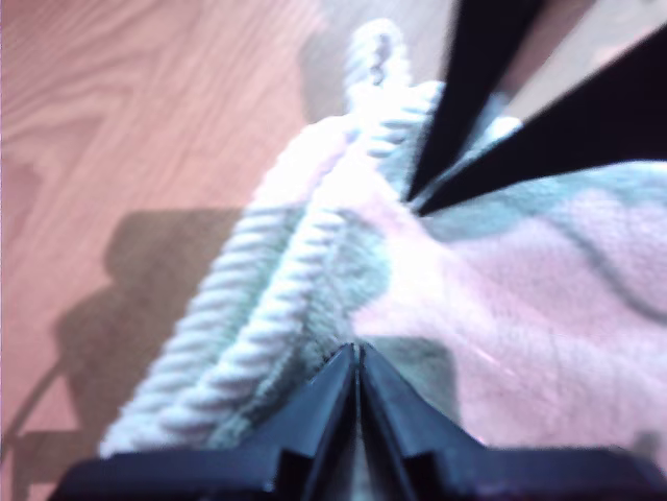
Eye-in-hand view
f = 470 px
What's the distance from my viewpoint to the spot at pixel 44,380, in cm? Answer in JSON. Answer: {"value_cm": 15.1}
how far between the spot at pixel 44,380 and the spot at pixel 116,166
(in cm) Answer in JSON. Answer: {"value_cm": 7.6}
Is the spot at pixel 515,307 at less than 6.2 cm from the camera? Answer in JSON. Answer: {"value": false}
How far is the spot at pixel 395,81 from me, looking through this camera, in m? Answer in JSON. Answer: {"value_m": 0.180}
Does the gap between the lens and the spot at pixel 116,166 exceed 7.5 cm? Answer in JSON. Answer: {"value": true}
